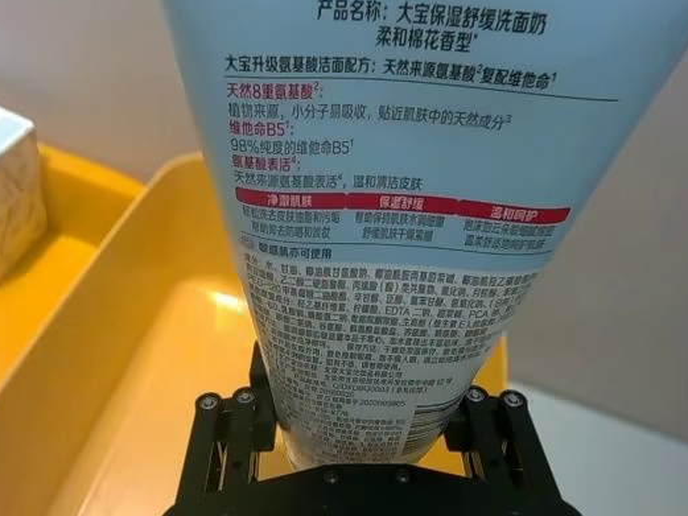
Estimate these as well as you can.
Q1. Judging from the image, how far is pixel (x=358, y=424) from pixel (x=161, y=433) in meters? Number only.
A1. 0.22

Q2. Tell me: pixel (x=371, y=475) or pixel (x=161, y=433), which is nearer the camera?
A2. pixel (x=371, y=475)

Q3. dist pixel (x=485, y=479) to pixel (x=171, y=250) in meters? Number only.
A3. 0.25

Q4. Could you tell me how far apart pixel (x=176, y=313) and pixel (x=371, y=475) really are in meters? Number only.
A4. 0.26

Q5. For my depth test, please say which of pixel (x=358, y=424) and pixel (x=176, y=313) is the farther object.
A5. pixel (x=176, y=313)

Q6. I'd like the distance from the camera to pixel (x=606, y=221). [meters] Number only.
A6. 0.28

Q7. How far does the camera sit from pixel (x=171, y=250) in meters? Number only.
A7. 0.33

